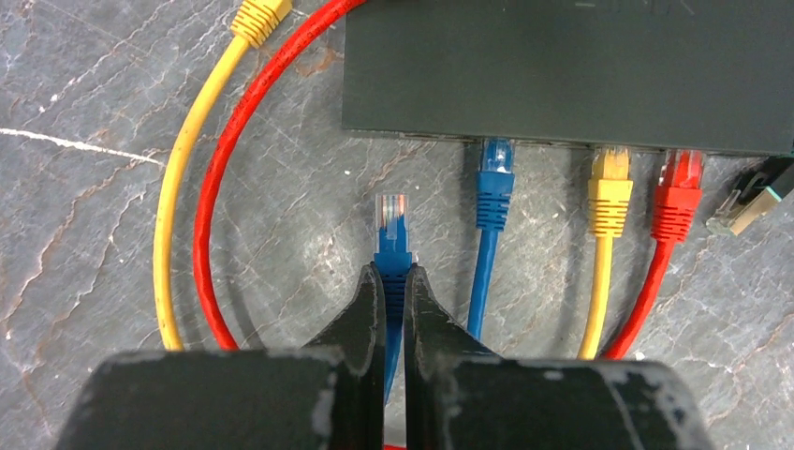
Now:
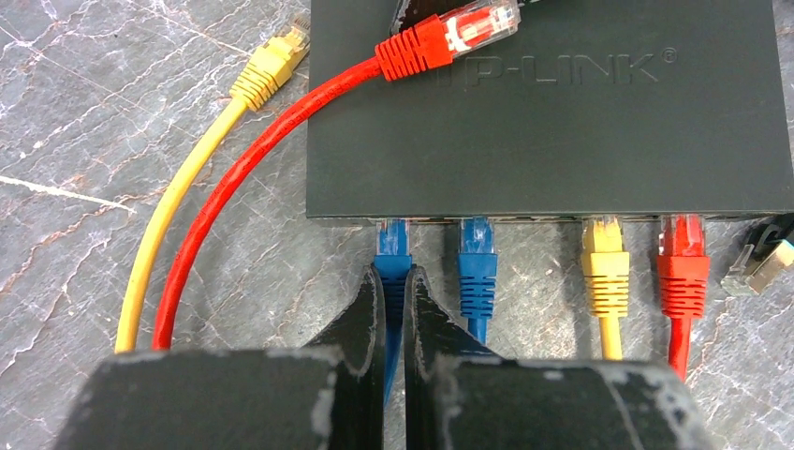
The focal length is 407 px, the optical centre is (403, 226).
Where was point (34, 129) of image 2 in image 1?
[47, 81]
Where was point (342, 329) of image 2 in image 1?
on the gripper
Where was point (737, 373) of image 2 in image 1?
[707, 298]
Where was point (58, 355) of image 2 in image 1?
[117, 297]
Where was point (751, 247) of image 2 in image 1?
[738, 192]
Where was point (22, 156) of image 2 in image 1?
[42, 110]
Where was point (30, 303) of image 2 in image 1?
[82, 252]
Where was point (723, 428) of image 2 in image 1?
[688, 342]
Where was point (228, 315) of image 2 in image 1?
[266, 259]
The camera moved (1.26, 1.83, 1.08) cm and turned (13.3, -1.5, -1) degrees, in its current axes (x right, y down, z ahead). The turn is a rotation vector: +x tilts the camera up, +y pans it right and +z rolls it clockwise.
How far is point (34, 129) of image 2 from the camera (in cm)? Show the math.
Same point in image 1: (47, 81)
Lens distortion: small
With the camera's turn undone = (47, 81) rotated by (-13.3, 1.5, 1) degrees = (85, 177)
Parallax in x = 85 - 34 = 51 px
Pixels from centre = 85 - 403 = -318 px
Depth = (focal length * move right - pixels from centre * move ahead) / parallax = (407 * 1.26 - (-318) * 1.08) / 51 = (512.82 - (-343.44)) / 51 = 856.26 / 51 = 16.8 cm
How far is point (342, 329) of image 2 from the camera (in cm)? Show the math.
Same point in image 1: it moves with the camera, so can't triangulate
Depth: about 8.9 cm
